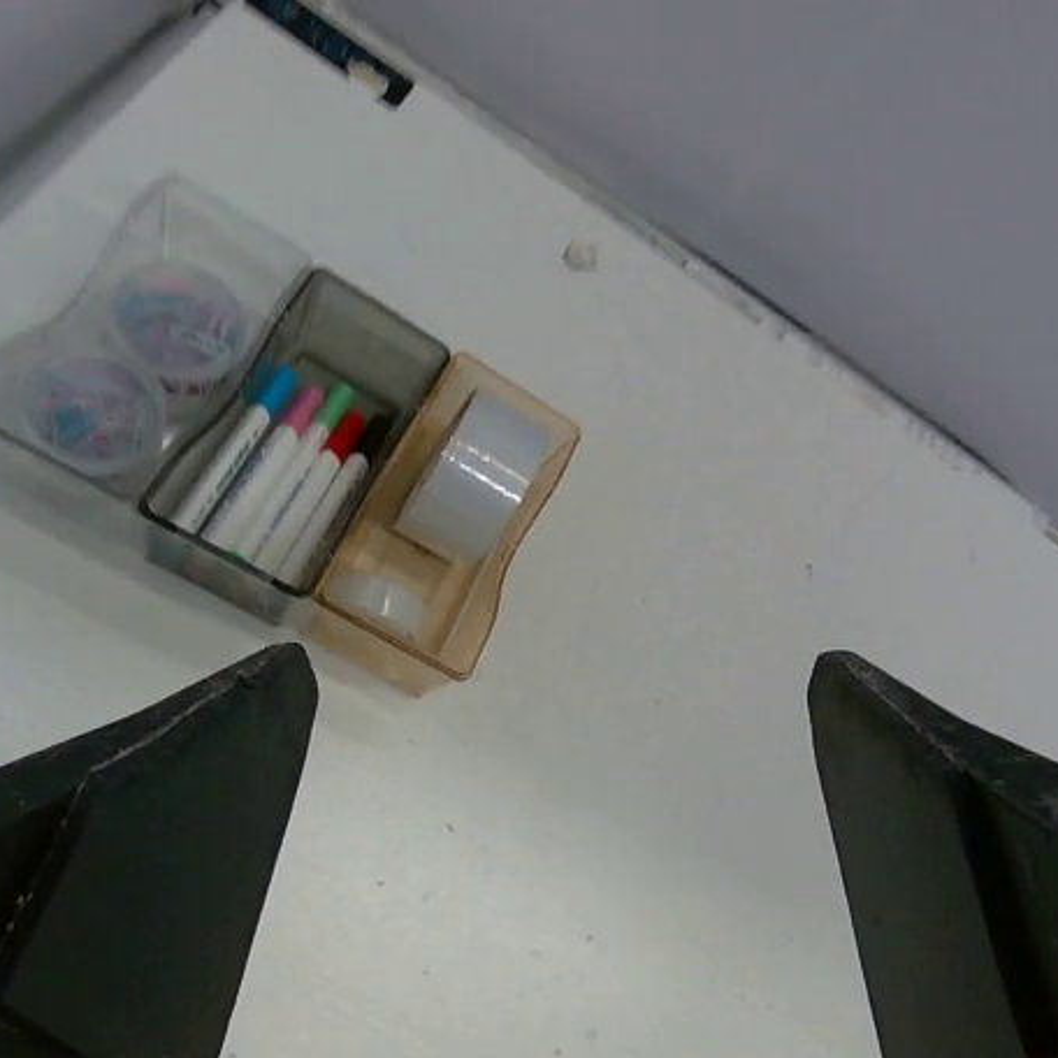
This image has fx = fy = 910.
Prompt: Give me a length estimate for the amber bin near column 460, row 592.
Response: I'd guess 16.5 cm.

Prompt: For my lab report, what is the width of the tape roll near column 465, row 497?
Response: 4.4 cm or so.

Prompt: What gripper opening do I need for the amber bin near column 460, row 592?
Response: The amber bin near column 460, row 592: about 8.2 cm.

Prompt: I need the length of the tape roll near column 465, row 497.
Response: About 8.1 cm.

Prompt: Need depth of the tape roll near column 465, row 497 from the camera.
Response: The tape roll near column 465, row 497 sits about 43.2 cm away.

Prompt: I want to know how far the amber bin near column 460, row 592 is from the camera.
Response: Somewhere near 49.1 cm.

